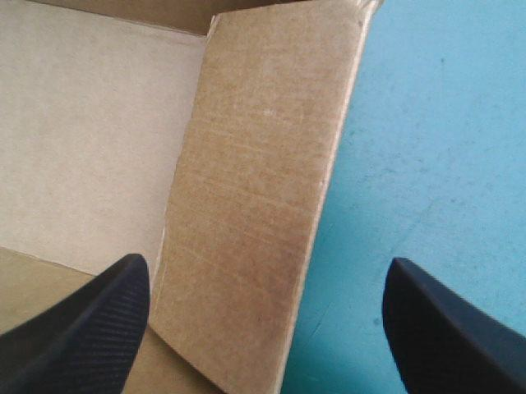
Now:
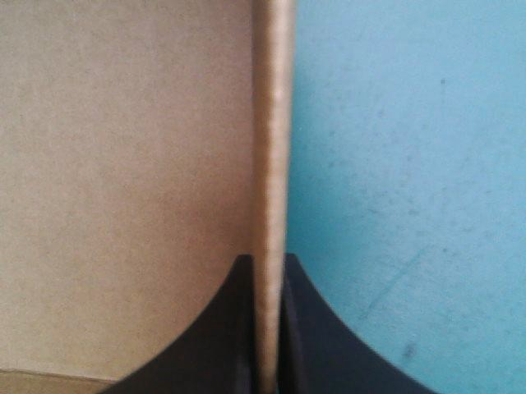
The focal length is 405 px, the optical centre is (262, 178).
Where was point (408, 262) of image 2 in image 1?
[422, 212]
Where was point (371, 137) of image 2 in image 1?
[385, 109]
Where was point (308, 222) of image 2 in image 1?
[335, 182]
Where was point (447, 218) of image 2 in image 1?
[453, 173]
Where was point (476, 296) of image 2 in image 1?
[482, 239]
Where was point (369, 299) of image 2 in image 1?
[390, 245]
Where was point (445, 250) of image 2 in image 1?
[452, 201]
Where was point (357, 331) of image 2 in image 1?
[380, 273]
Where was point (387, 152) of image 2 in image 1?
[399, 120]
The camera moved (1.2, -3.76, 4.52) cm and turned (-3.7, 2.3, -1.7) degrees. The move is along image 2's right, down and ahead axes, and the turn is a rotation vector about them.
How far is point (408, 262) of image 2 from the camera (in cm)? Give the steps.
In image 1: (422, 212)
Lens distortion: small
Corrected for the turn = (422, 212) rotated by (3.7, -2.3, 1.7) degrees = (402, 190)
Disparity in y = 190 - 262 = -72 px
Pixels from centre = 190 - 178 = 12 px
Depth = (focal length * move down - pixels from centre * move ahead) / disparity = (405 * (-3.76) - 12 * 4.52) / (-72) = (-1522.8 - 54.24) / (-72) = -1577.04 / (-72) = 21.9 cm
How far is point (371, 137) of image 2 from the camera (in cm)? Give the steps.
In image 1: (385, 109)
Lens distortion: small
Corrected for the turn = (385, 109) rotated by (3.7, -2.3, 1.7) degrees = (371, 86)
Disparity in y = 86 - 137 = -51 px
Pixels from centre = 86 - 178 = -92 px
Depth = (focal length * move down - pixels from centre * move ahead) / disparity = (405 * (-3.76) - (-92) * 4.52) / (-51) = (-1522.8 - (-415.84)) / (-51) = -1106.96 / (-51) = 21.7 cm
